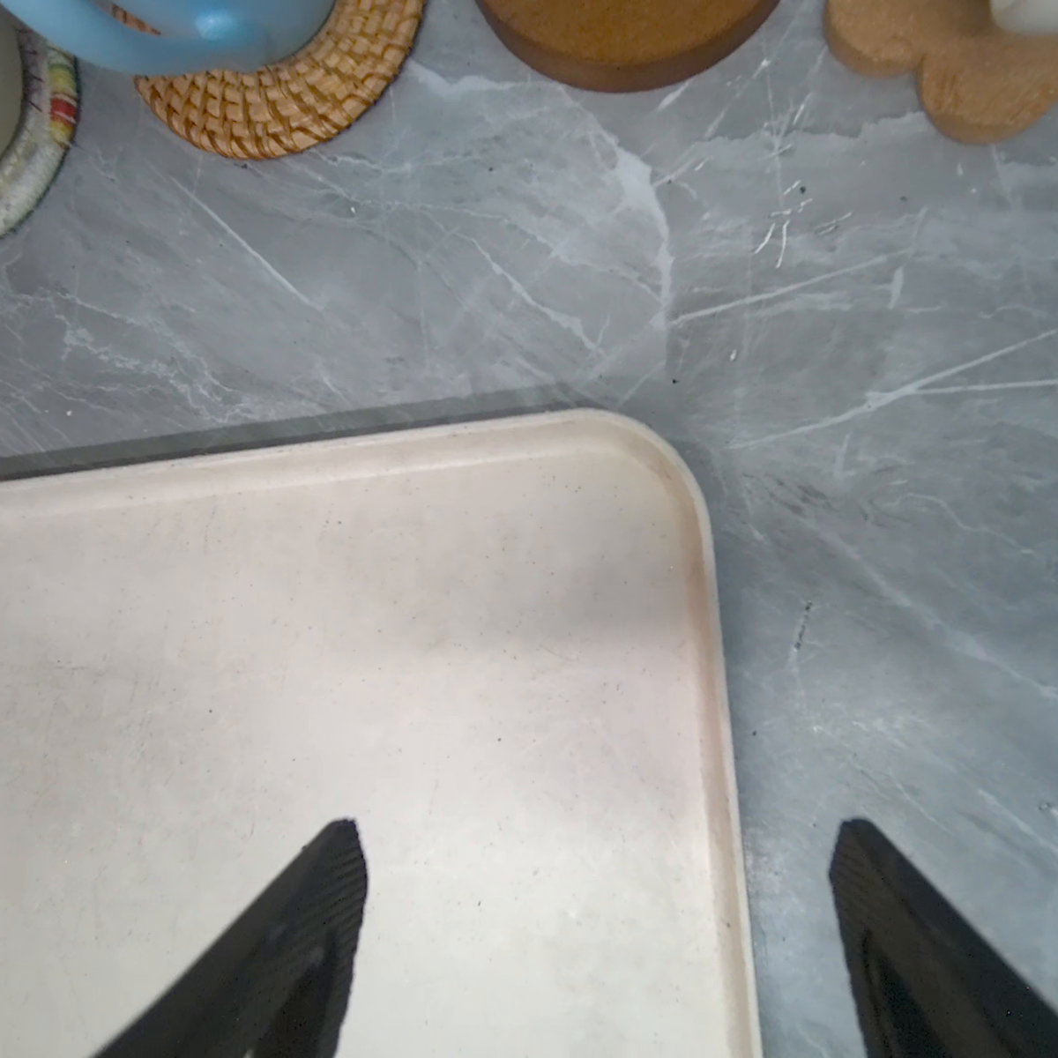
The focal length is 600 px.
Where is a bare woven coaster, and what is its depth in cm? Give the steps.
Pixel: (271, 112)
Edges: (173, 131), (414, 39)
Span in pixels = sqrt((414 - 173)^2 + (131 - 39)^2) = 258 px
Actual span: about 8.3 cm
Depth = focal length * actual span / span in pixels = 600 * 8.3 / 258 = 19.3 cm
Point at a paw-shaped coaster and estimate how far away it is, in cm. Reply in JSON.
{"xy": [989, 75], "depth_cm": 16.4}
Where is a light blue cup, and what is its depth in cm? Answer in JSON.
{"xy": [254, 38], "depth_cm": 16.9}
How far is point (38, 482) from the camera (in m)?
0.182
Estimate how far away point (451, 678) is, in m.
0.177
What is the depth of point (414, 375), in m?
0.185
